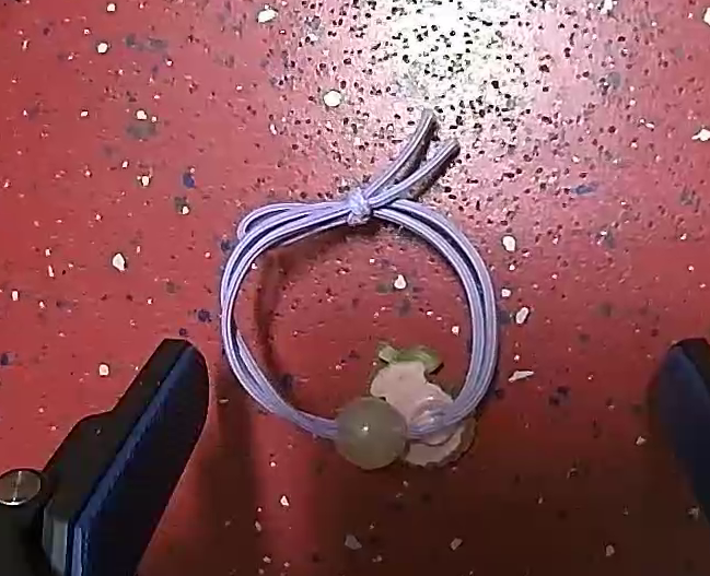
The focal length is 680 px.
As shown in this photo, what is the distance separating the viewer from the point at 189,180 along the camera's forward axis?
143mm

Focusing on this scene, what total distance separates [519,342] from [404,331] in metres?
0.023

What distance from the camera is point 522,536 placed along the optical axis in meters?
0.135

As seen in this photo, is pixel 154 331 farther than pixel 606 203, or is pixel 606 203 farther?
pixel 154 331

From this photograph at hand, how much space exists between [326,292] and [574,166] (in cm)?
5.6

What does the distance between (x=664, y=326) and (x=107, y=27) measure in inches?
5.58

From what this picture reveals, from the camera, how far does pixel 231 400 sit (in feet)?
0.475

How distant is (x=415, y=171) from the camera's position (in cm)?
13.3

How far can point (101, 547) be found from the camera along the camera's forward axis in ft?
0.263

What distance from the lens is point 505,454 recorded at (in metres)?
0.134

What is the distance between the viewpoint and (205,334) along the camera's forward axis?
14.5cm

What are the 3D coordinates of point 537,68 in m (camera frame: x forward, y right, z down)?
(0.127, 0.037, -0.044)

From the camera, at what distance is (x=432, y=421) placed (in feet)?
0.417

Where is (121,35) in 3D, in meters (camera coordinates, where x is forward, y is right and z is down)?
(0.144, -0.056, -0.057)

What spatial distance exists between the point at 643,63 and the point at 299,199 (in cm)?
7.7

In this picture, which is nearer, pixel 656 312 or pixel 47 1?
pixel 656 312

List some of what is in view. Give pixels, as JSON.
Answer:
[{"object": "purple hair tie", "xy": [247, 302]}]
